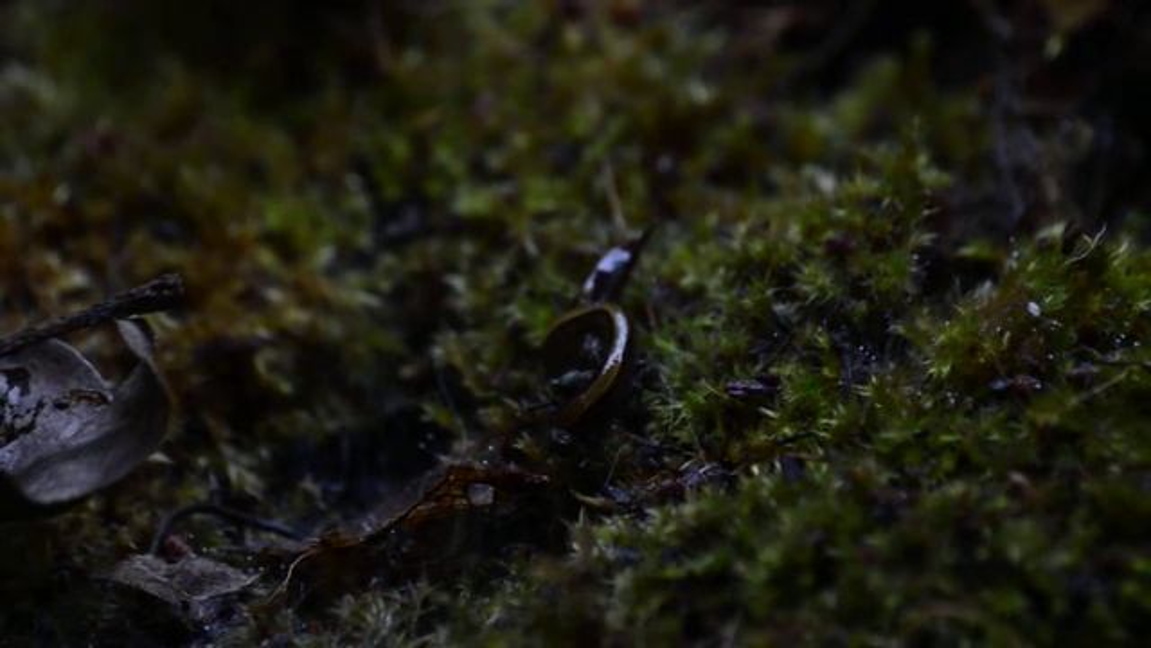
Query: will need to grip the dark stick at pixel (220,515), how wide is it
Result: 0.2 cm.
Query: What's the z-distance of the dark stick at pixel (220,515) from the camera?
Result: 26.3 cm.
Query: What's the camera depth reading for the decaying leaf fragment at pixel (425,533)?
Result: 24.7 cm.
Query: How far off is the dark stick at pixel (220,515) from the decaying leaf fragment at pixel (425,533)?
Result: 3.4 cm.
